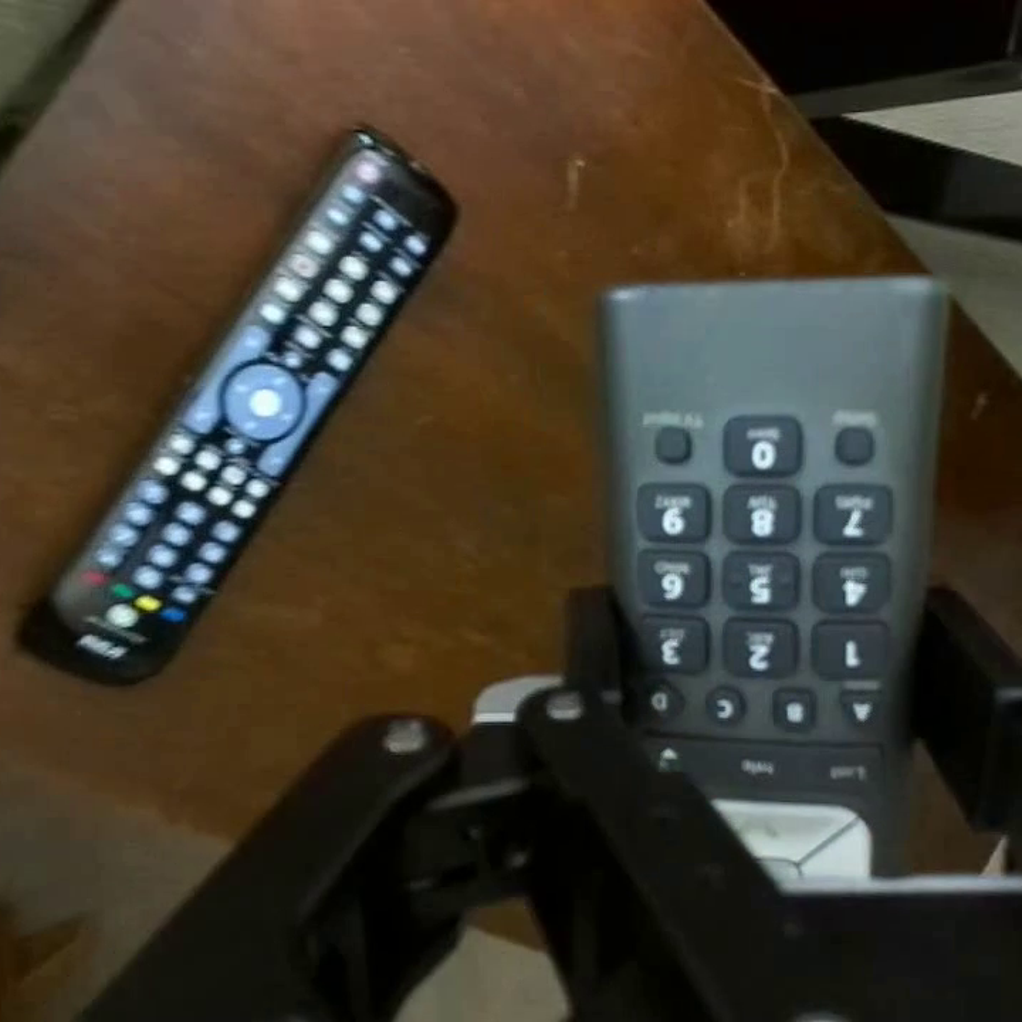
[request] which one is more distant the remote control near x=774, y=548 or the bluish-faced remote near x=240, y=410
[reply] the bluish-faced remote
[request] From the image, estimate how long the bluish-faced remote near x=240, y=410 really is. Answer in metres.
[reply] 0.213 m
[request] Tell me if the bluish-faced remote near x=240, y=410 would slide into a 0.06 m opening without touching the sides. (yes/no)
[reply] yes
